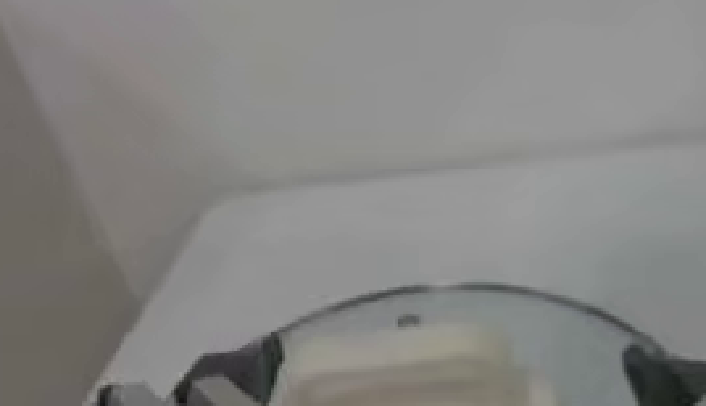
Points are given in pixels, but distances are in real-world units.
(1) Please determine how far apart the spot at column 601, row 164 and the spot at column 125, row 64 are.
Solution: around 38.8 centimeters
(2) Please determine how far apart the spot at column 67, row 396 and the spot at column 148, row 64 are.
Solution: around 36.8 centimeters
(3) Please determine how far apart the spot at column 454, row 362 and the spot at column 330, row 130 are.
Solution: around 35.4 centimeters
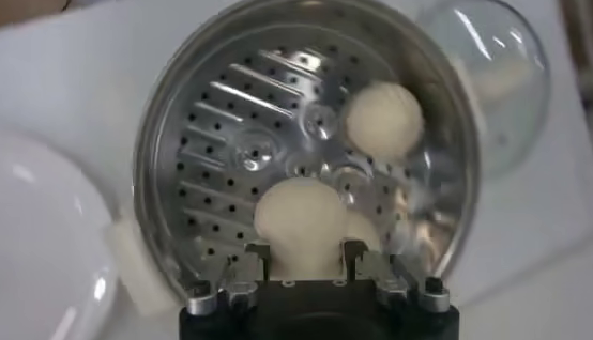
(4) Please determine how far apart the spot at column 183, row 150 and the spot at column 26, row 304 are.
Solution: around 30.1 centimeters
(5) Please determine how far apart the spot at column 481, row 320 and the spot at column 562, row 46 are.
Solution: around 49.0 centimeters
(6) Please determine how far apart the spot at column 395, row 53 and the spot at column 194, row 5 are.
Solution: around 27.9 centimeters
